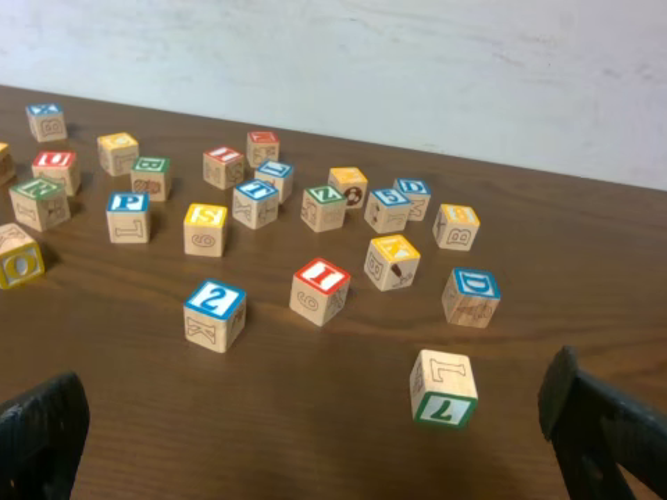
How far do I need to slide sideways to line up with the block at <217, 303>? No need to be exact. Answer in a sentence.
The left-right offset of the block at <217, 303> with respect to the end effector is 58 millimetres to the left.
What's the sideways correction so the jaws line up with the yellow-faced cube at <6, 249>? No need to be exact. Answer in a sentence.
I need to move sideways to line up with the yellow-faced cube at <6, 249>, and the move is 201 millimetres to the left.
How far does the hand need to go straight ahead to be even with the yellow-faced cube at <6, 249>? No need to be exact. Answer in a sentence.
The fingertips would draw even with the yellow-faced cube at <6, 249> after a forward move of 194 millimetres.
